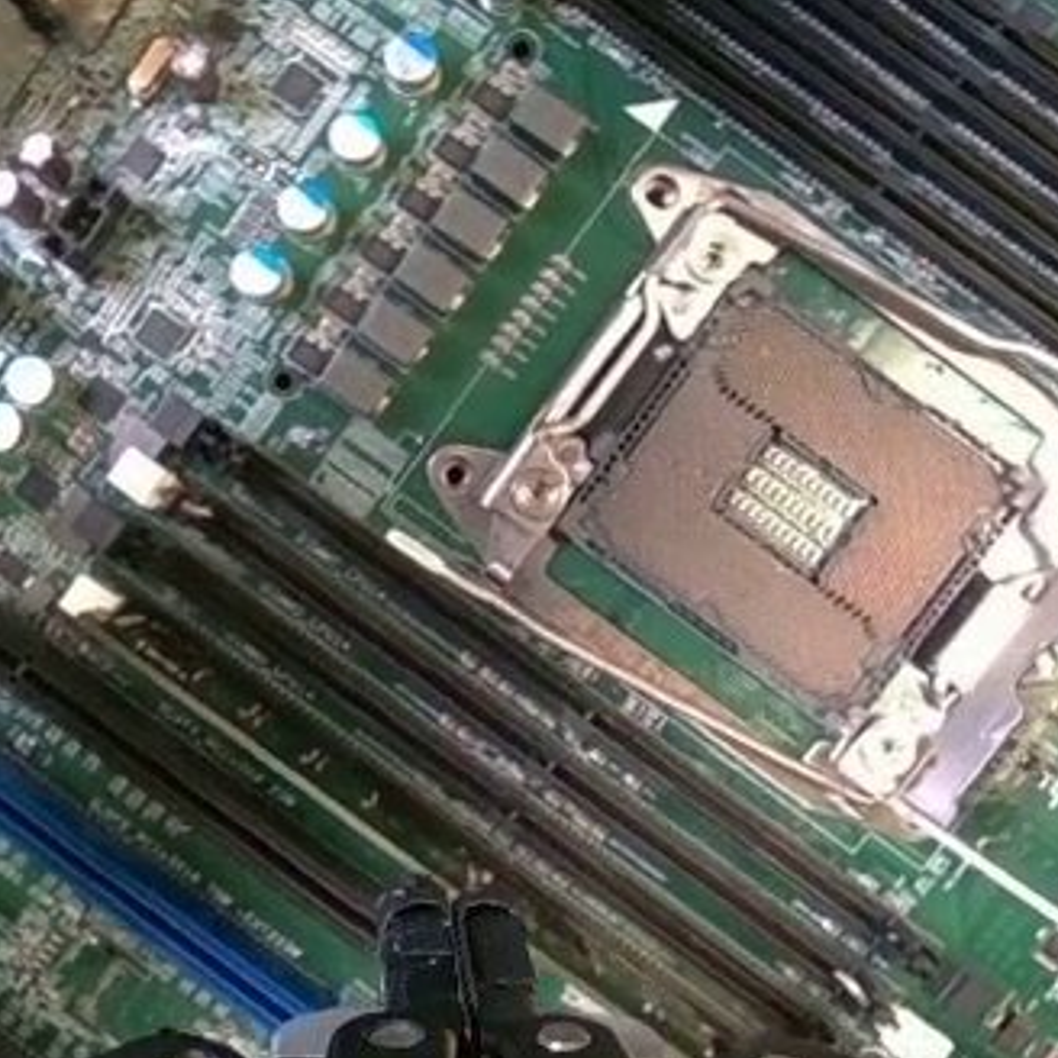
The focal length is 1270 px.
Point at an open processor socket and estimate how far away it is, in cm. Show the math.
Pixel: (808, 485)
Endpoints: (685, 698), (921, 294)
Span in the image = sqrt((921 - 685)^2 + (698 - 294)^2) = 468 px
Physical span ≈ 7.4 cm
Distance from the camera = focal length * physical span / span in the image = 1270 * 7.4 / 468 = 20.1 cm
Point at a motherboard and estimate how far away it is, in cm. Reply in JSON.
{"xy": [298, 372], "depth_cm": 21.0}
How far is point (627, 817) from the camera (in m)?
0.20
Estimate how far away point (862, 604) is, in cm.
20.4
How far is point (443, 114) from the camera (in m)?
0.21
